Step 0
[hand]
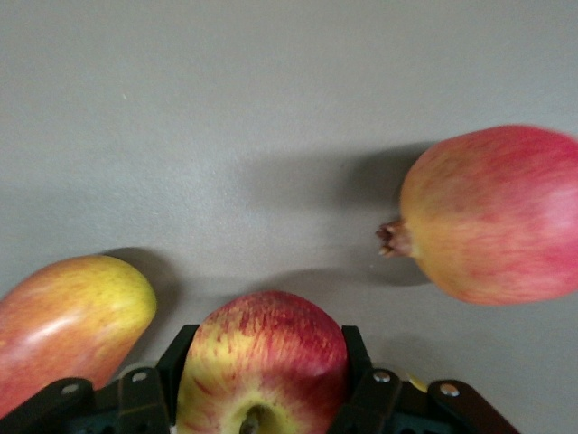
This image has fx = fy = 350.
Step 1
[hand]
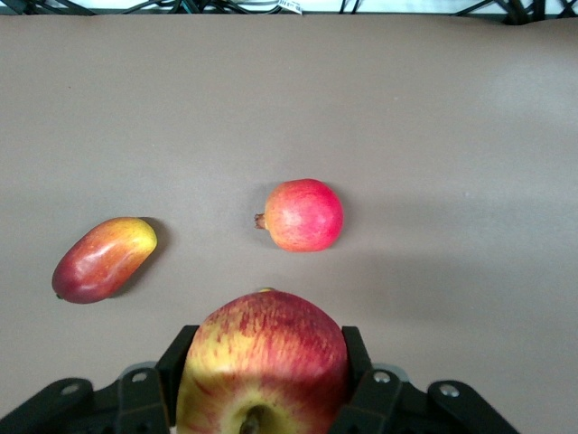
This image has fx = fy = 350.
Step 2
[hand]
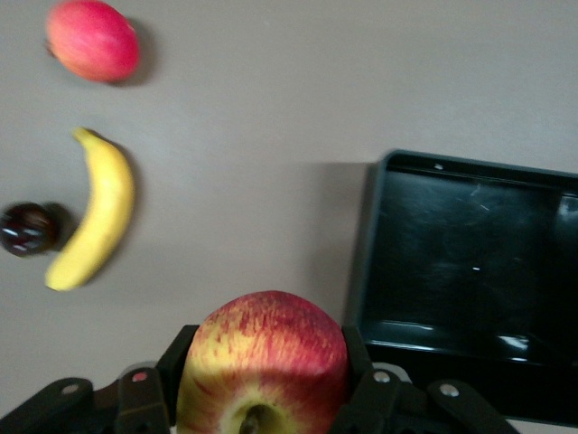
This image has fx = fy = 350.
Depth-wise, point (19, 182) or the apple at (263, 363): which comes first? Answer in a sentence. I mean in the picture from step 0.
In the comparison between point (19, 182) and the apple at (263, 363), the closer to the camera is the apple at (263, 363).

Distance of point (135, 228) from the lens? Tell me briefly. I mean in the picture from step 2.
Measured from the camera, point (135, 228) is 418 millimeters away.

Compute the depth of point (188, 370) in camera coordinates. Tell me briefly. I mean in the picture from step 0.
The z-distance from the camera to point (188, 370) is 124 millimeters.

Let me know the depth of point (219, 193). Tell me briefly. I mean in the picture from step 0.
Point (219, 193) sits 190 millimeters from the camera.

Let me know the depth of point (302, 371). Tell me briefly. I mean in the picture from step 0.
The distance from the camera to point (302, 371) is 119 millimeters.

